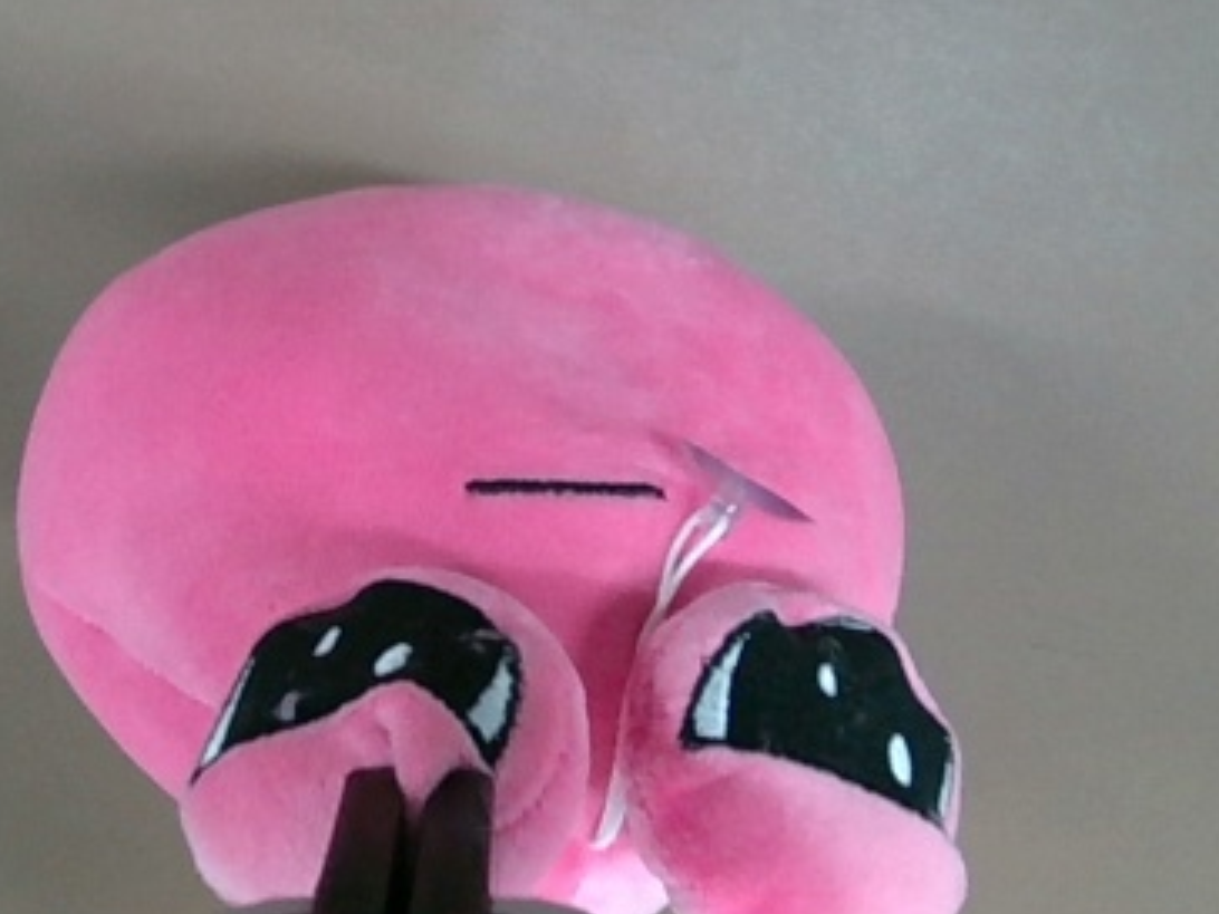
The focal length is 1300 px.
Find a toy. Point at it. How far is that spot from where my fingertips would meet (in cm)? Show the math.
Where the fingertips would meet: pixel (418, 842), depth ≈ 16.4 cm
Toy: pixel (416, 480), depth ≈ 21.3 cm
Forward = object depth - fingertip depth = 21.3 - 16.4 = 4.9 cm
Right of the fingertips ≈ -0.3 cm
Down from the fingertips ≈ -4.2 cm
Straight-line distance = sqrt(forward^2 + right^2 + down^2) = sqrt(4.9^2 + (-0.3)^2 + (-4.2)^2) = 6.5 cm
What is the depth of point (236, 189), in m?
0.433
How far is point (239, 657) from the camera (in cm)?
20.3
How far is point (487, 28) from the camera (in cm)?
41.9
